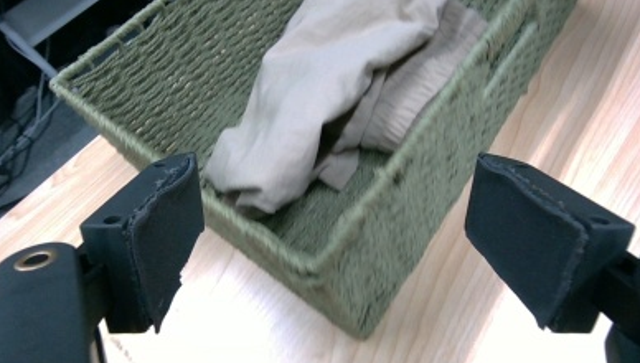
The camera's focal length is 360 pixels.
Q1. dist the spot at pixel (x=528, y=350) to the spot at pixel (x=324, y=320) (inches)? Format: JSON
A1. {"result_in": 4.8}

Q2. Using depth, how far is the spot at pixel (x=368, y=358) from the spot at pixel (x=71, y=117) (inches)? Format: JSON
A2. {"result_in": 71.9}

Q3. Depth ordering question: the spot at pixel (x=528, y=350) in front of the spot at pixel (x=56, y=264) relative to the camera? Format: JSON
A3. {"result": false}

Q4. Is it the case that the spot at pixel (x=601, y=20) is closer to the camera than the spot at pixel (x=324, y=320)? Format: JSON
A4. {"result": false}

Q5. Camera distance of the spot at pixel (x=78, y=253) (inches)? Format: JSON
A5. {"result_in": 2.7}

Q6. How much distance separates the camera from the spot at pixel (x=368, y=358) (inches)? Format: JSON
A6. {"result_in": 8.7}

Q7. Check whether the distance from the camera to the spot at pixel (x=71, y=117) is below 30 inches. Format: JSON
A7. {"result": false}

